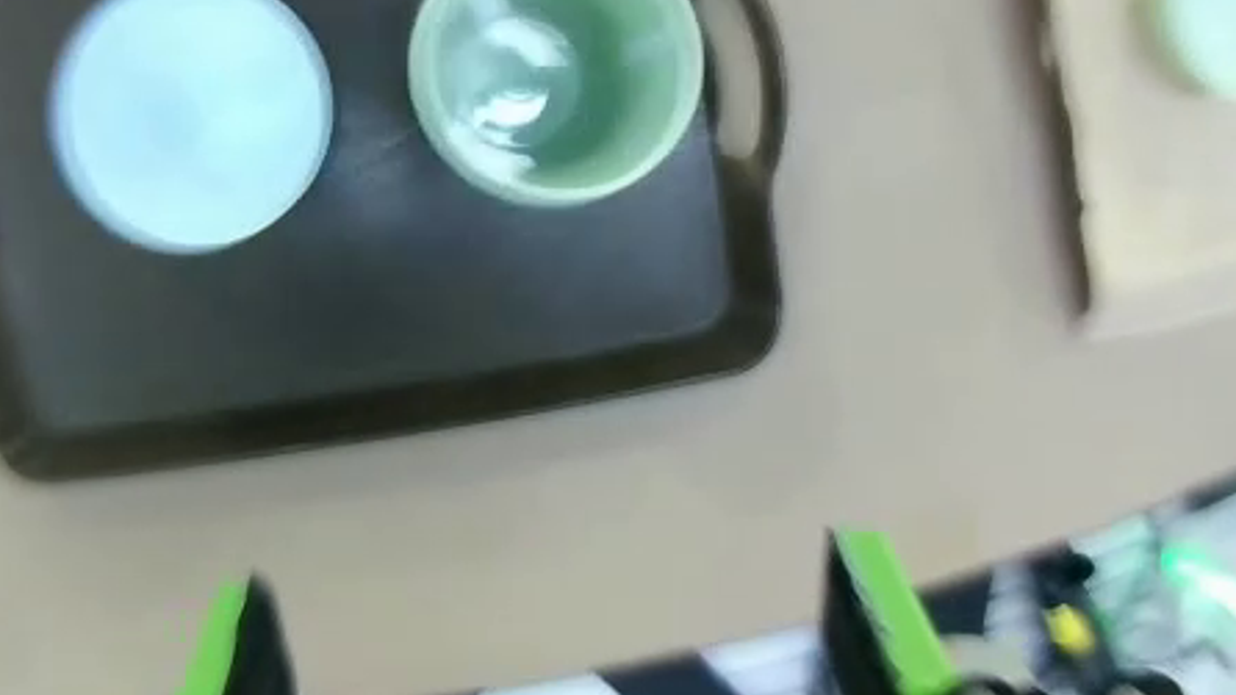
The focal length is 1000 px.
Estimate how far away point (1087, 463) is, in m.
0.562
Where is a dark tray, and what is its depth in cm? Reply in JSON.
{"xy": [405, 303], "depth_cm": 48.2}
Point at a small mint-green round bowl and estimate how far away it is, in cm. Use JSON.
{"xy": [616, 53], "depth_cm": 36.9}
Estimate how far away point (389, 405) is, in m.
0.478
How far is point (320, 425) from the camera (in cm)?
47.5
